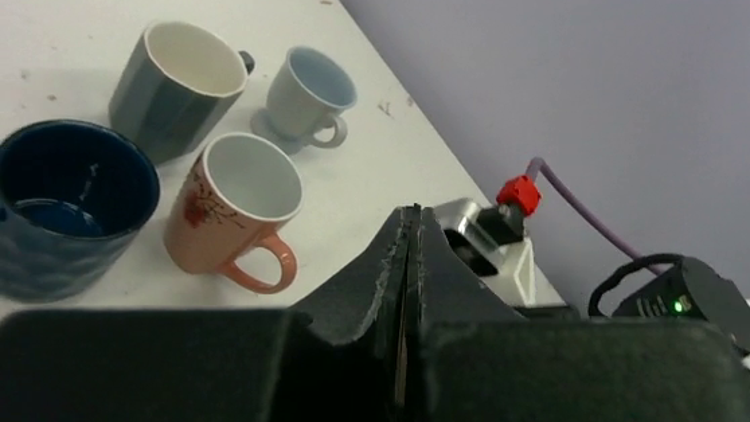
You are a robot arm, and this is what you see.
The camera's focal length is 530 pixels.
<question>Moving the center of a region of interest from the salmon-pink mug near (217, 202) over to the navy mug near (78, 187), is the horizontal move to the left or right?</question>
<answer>left</answer>
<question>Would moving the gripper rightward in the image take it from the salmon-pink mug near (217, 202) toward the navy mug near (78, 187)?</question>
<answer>no</answer>
